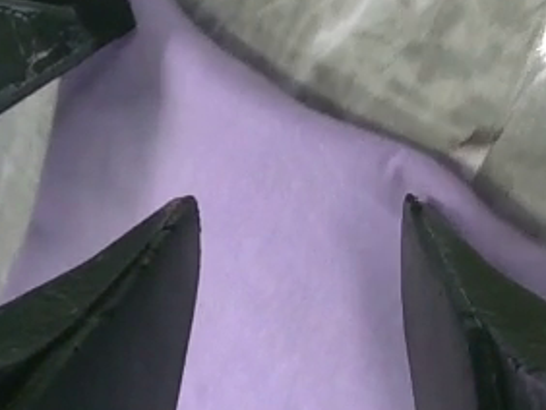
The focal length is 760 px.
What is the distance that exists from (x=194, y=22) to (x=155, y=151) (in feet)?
0.144

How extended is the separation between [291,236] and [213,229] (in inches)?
1.49

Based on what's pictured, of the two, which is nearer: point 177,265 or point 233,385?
point 177,265

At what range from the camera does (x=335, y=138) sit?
0.179m

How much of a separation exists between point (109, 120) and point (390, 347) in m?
0.142

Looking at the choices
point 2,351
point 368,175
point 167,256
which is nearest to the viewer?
point 2,351

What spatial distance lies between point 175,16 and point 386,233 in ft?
0.370

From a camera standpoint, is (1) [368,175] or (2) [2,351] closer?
(2) [2,351]

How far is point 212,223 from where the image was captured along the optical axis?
0.228 m

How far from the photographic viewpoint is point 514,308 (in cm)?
9.0

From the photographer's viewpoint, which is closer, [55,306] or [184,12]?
[55,306]

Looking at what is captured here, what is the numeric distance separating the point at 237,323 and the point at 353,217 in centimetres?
6.4

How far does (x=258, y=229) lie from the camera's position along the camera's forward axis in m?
0.209

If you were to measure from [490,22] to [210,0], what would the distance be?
113 mm

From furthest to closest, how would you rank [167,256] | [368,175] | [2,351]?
[368,175]
[167,256]
[2,351]

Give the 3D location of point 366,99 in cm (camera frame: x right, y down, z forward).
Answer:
(2.2, -2.5, 17.5)

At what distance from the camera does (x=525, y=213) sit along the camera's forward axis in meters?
0.141

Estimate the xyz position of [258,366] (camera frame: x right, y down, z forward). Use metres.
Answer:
(-0.004, 0.044, 0.217)

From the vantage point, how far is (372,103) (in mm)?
173

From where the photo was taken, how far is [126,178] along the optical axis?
26.5 cm

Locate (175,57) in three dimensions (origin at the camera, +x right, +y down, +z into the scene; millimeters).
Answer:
(-30, -45, 232)

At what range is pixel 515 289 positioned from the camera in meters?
0.097

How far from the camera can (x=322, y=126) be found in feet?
0.602
